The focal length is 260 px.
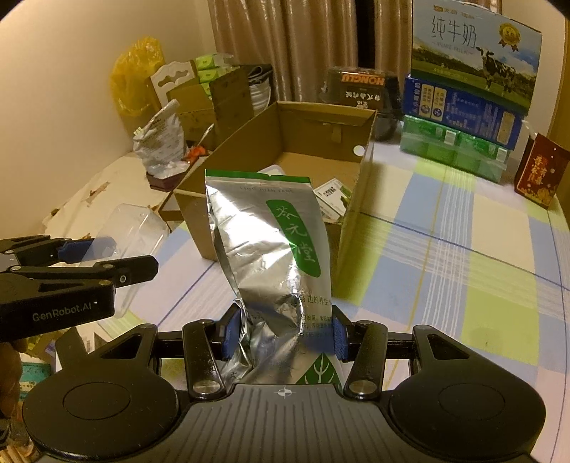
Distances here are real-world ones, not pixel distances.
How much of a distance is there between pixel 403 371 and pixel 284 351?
0.714ft

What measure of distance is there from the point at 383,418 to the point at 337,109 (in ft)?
1.709

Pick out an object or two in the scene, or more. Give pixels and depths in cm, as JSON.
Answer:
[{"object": "foil tea pouch", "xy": [271, 256], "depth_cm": 12.4}]

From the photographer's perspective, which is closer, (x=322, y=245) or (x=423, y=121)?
(x=322, y=245)

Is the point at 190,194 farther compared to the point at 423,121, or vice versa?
the point at 423,121

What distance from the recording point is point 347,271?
1.190 feet

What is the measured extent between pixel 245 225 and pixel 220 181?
0.035 m

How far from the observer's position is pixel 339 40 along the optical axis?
47.00 inches

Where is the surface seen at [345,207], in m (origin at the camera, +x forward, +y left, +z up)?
(0.354, -0.082, 0.052)

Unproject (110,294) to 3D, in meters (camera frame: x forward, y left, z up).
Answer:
(0.115, 0.089, -0.025)

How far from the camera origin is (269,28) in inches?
48.75

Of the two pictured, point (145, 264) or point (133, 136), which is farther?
point (133, 136)

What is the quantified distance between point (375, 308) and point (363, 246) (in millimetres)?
107

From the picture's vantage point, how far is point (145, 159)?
3.335 feet

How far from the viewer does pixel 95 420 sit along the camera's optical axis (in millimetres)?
36

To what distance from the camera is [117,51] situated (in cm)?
101.6

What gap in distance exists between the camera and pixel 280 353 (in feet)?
0.367

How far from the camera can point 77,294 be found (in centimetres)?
9.5
